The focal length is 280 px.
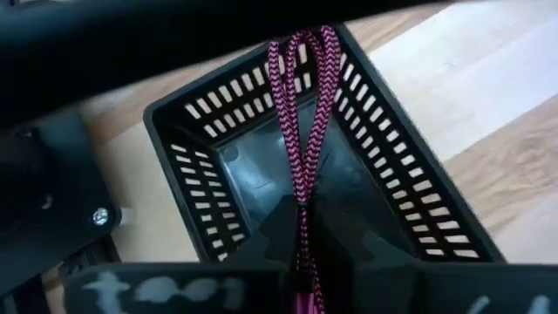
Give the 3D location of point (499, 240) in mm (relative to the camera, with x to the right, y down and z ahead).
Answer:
(128, 47, 164)

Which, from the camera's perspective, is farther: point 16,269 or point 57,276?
point 57,276

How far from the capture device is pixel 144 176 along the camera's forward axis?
199 millimetres

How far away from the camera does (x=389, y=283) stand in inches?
1.73

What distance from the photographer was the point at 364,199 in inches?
6.80

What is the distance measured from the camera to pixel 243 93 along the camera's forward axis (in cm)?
16.2

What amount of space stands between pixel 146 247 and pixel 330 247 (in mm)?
160

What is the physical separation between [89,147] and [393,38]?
22.0 centimetres

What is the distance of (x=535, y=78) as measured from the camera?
7.09 inches

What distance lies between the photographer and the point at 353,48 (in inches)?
5.51

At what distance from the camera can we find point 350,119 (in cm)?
17.3

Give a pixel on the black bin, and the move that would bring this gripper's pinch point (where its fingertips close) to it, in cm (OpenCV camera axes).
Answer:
[219,114], offset (-4.7, -4.6, 5.7)

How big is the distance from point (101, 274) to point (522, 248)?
21.0 centimetres

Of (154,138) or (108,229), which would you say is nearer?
(154,138)

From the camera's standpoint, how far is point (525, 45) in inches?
7.29

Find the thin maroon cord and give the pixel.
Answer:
(301, 114)

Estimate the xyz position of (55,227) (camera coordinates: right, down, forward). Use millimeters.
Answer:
(-135, 40, 167)

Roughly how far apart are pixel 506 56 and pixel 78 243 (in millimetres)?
294

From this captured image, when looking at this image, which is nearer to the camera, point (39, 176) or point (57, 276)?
point (39, 176)
